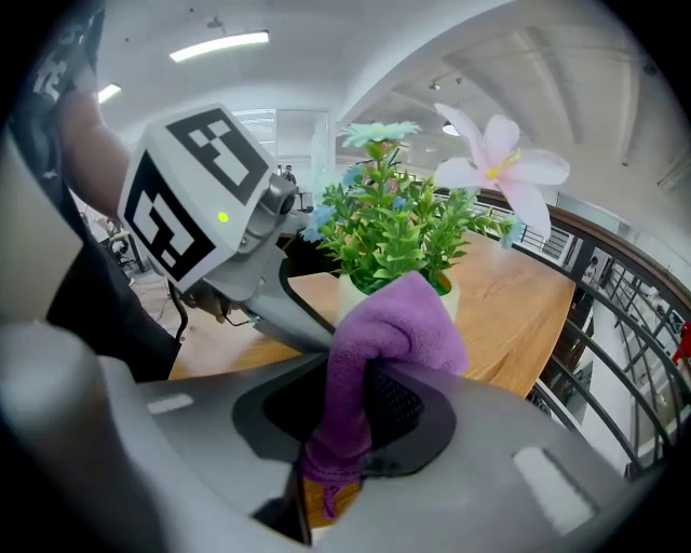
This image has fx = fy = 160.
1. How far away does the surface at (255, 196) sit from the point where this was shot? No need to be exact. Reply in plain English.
In this image, the depth of the surface at (255, 196) is roughly 9 centimetres.
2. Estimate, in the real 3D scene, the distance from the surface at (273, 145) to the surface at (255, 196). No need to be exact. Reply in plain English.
A straight line from the surface at (273, 145) to the surface at (255, 196) would be 335 centimetres long.
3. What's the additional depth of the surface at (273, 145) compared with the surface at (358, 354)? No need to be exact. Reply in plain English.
The extra depth of the surface at (273, 145) over the surface at (358, 354) is 218 centimetres.
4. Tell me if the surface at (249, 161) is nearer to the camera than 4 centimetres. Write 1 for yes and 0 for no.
0
